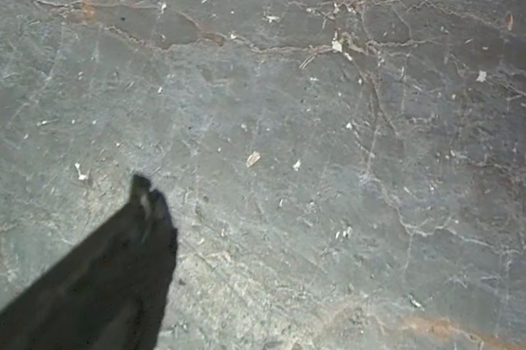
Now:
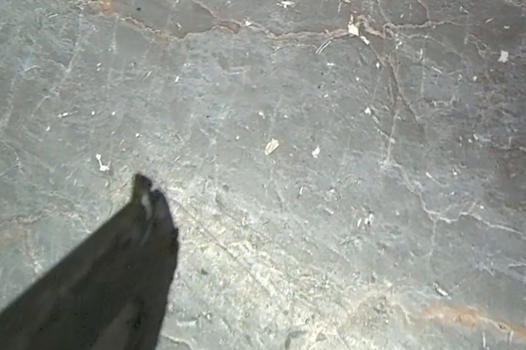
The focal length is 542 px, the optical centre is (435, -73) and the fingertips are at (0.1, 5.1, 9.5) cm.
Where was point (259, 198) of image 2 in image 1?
[239, 209]
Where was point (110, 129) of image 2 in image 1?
[90, 138]
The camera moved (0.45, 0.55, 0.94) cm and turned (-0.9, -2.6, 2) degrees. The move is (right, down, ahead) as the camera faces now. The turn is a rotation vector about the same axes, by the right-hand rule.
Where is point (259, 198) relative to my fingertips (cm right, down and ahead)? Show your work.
In image 1: (239, 209)
Lens distortion: small
Corrected for the turn = (239, 209) rotated by (0.9, 2.6, -2) degrees = (277, 200)
Shift in x = 277 - 259 = 18 px
Pixels from centre = 277 - 435 = -158 px
Depth = (focal length * move right - pixels from centre * move ahead) / shift = (542 * 0.45 - (-158) * 0.94) / 18 = (243.9 - (-148.52)) / 18 = 392.42 / 18 = 21.8 cm
Right of the camera ≈ -7.1 cm
Down from the camera ≈ 10.2 cm
Offset = (right, down, depth) - fingertips = (-7.1, 10.2, 21.8) - (0.1, 5.1, 9.5) = (-7.2, 5.1, 12.3) cm
Between the fingers? no
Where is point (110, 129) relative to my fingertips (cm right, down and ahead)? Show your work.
In image 1: (90, 138)
Lens distortion: small
Corrected for the turn = (90, 138) rotated by (0.9, 2.6, -2) degrees = (133, 134)
Shift in x = 133 - 110 = 23 px
Pixels from centre = 133 - 435 = -302 px
Depth = (focal length * move right - pixels from centre * move ahead) / shift = (542 * 0.45 - (-302) * 0.94) / 23 = (243.9 - (-283.88)) / 23 = 527.78 / 23 = 22.9 cm
Right of the camera ≈ -13.7 cm
Down from the camera ≈ 8.1 cm
Offset = (right, down, depth) - fingertips = (-13.7, 8.1, 22.9) - (0.1, 5.1, 9.5) = (-13.8, 3.0, 13.4) cm
Between the fingers? no
